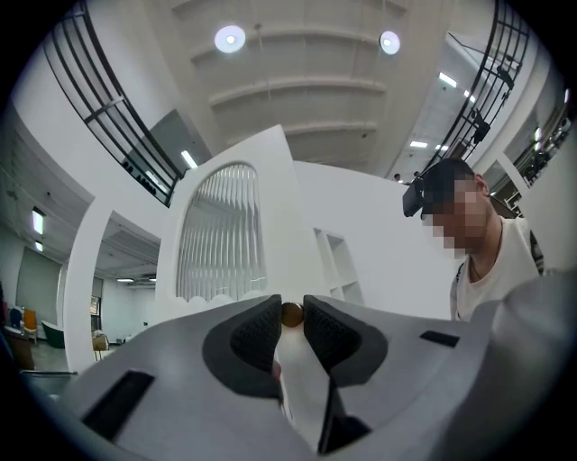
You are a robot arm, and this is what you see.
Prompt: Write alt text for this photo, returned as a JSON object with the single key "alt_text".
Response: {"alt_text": "Fisheye view past dark gripper jaws into a high white room, with a person in a light top on the right"}

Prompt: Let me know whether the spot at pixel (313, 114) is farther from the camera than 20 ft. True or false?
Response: False

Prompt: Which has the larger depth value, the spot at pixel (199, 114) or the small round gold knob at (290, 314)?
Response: The spot at pixel (199, 114)

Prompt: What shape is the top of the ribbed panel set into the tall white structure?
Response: The top of the ribbed panel is a rounded arch.

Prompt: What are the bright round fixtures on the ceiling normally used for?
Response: They are normally used to light the room.

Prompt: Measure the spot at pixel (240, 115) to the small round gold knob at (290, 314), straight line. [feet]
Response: 13.0 ft

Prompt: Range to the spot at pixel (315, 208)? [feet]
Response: 3.9 ft

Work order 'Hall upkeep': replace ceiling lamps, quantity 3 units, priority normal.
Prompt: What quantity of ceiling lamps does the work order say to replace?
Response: The work order says to replace 3 units.

